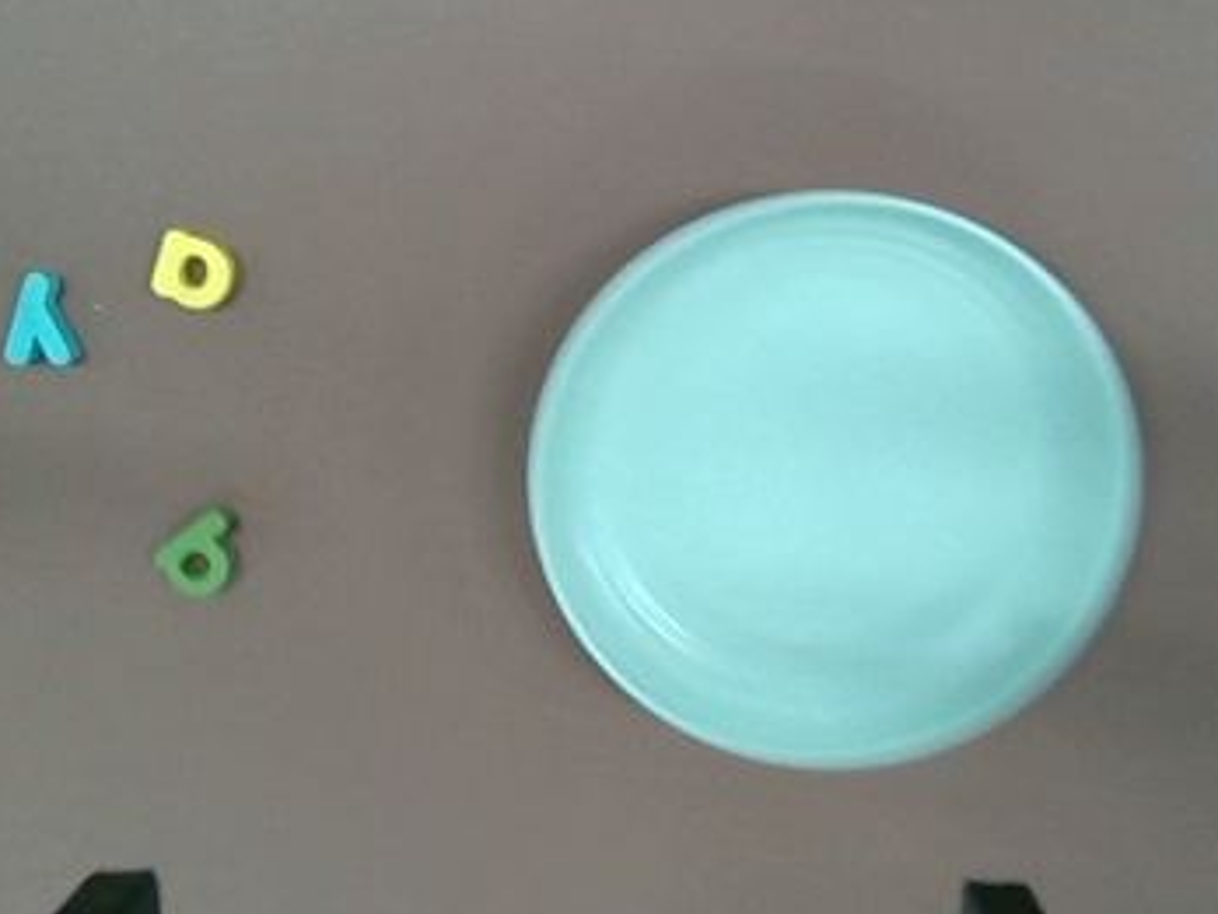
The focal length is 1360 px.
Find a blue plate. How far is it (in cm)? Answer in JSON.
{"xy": [838, 467], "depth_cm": 46.7}
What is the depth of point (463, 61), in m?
0.445
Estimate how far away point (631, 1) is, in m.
0.437
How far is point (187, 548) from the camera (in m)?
0.487
